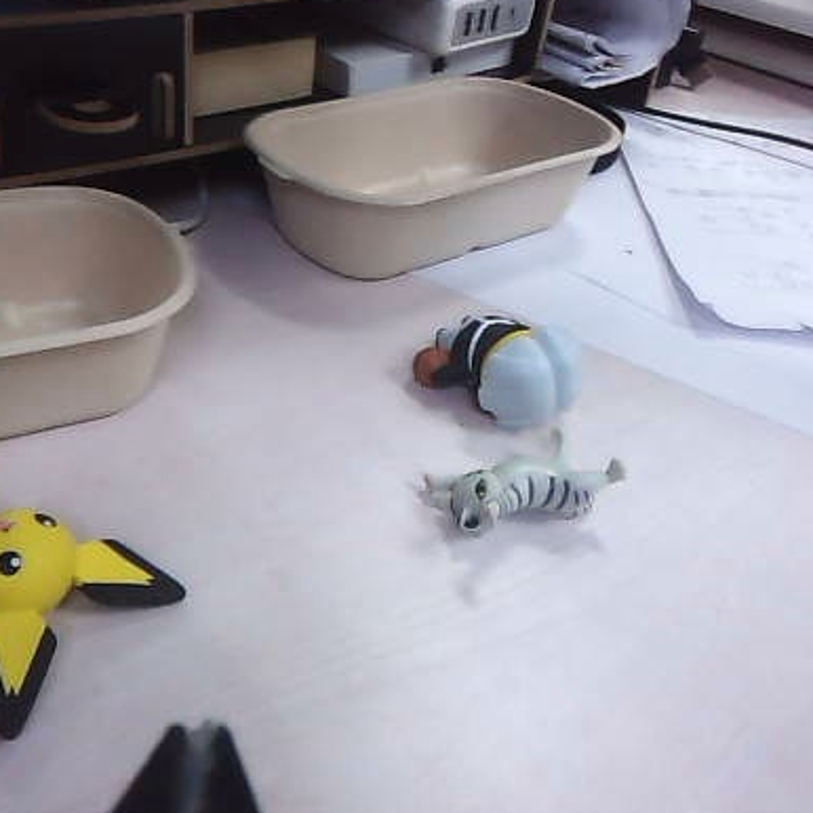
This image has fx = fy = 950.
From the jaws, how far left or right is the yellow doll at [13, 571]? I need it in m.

0.065 left

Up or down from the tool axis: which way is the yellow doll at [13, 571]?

down

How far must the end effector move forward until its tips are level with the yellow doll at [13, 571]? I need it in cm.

12.7

